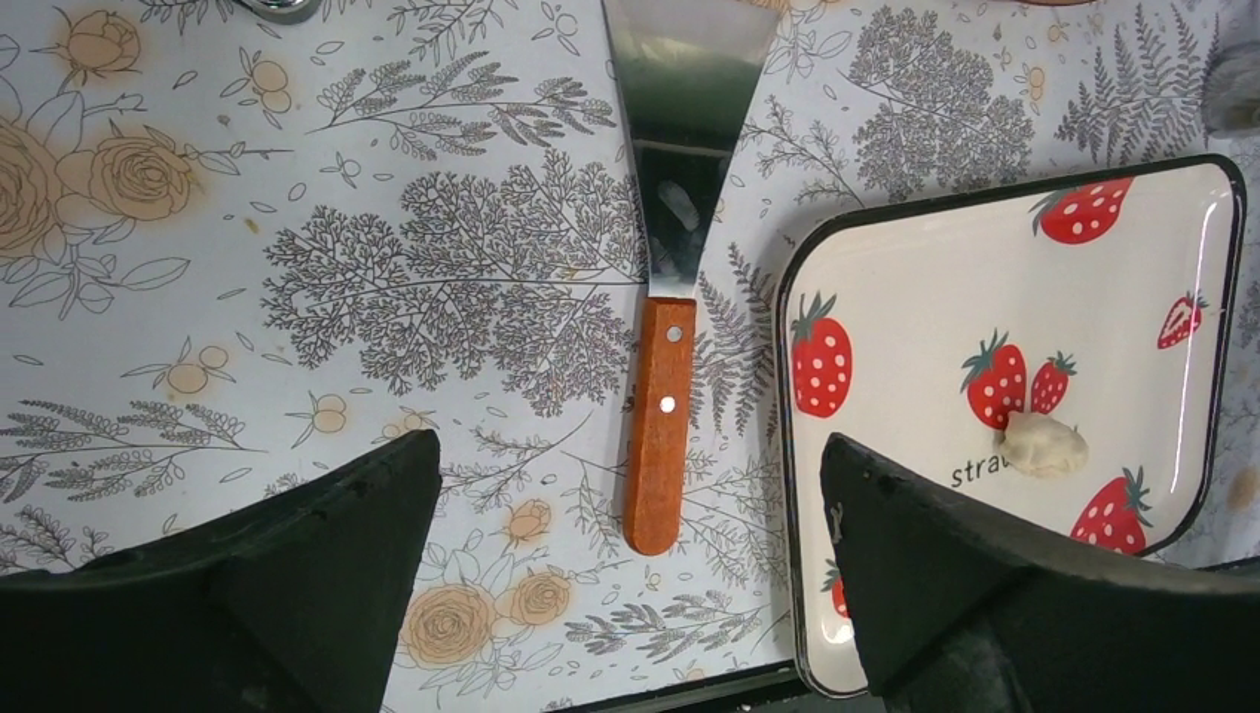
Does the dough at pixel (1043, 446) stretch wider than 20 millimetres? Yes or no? Yes
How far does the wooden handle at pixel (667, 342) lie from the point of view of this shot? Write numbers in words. Two hundred seventy-one millimetres
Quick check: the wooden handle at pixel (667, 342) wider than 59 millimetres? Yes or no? No
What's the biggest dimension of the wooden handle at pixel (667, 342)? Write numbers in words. One hundred fifteen millimetres
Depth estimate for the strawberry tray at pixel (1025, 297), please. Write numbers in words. Three hundred sixty-three millimetres
